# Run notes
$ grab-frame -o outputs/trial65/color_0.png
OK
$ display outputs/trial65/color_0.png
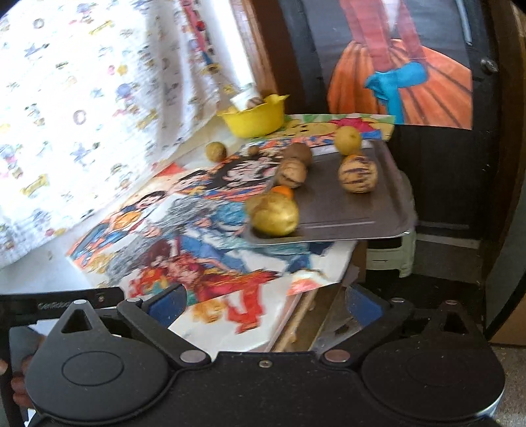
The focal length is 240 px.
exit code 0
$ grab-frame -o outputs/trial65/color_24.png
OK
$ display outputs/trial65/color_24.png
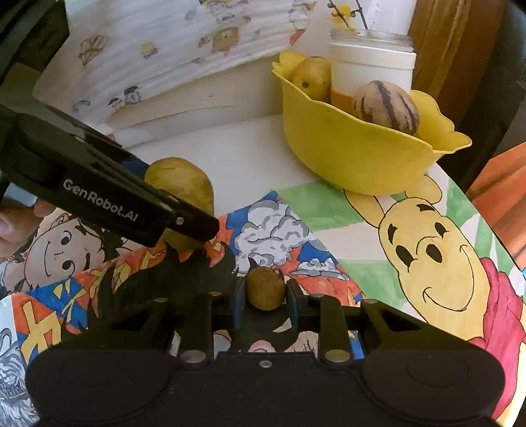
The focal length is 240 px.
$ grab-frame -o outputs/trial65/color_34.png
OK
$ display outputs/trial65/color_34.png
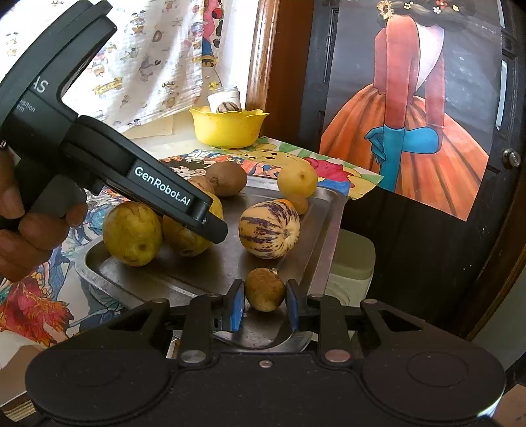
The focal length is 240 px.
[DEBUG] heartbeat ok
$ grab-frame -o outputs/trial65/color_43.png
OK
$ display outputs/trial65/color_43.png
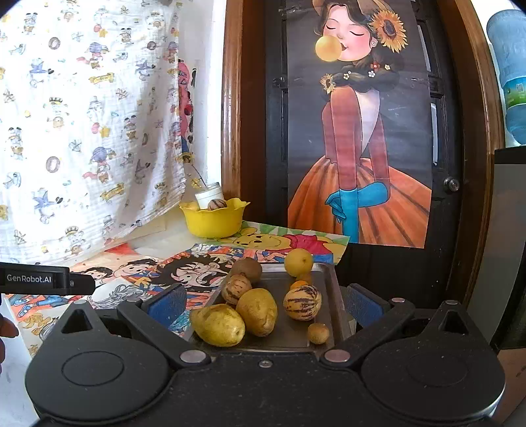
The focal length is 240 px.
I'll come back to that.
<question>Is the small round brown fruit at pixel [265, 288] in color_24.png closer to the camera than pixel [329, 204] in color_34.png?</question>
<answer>Yes</answer>
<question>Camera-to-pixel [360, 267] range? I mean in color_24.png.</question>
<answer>181mm</answer>
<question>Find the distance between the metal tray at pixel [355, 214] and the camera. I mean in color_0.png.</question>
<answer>287mm</answer>
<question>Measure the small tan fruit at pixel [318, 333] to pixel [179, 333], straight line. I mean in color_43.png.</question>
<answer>184mm</answer>
